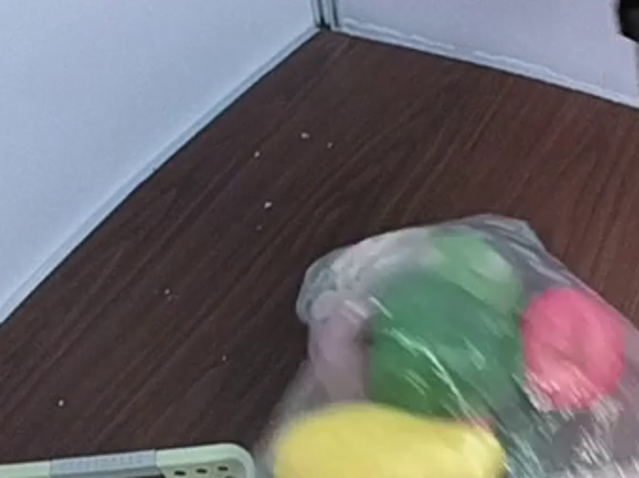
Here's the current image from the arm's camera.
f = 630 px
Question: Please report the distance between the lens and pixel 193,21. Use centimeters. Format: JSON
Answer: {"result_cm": 72.5}

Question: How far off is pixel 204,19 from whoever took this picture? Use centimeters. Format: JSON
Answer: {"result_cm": 73.9}

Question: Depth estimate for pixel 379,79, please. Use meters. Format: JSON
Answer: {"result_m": 0.769}

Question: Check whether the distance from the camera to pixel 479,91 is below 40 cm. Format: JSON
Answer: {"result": false}

